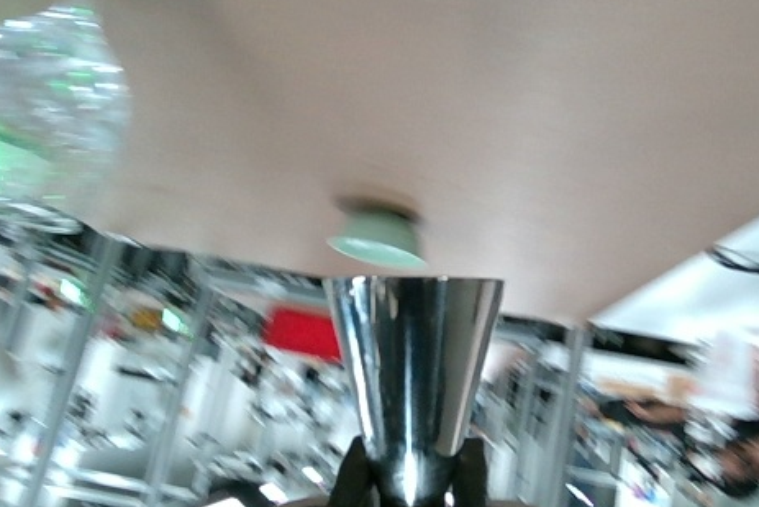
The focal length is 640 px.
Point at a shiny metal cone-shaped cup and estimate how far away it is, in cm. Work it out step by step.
Location: (412, 333)
Edges: (410, 506), (414, 278)
Apparent size = sqrt((414 - 410)^2 + (506 - 278)^2) = 228 px
Actual size: about 4.9 cm
Distance from the camera = focal length * actual size / apparent size = 640 * 4.9 / 228 = 13.8 cm
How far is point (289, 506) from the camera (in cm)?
12.8
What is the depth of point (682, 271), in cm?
92.5
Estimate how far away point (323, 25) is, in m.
0.455
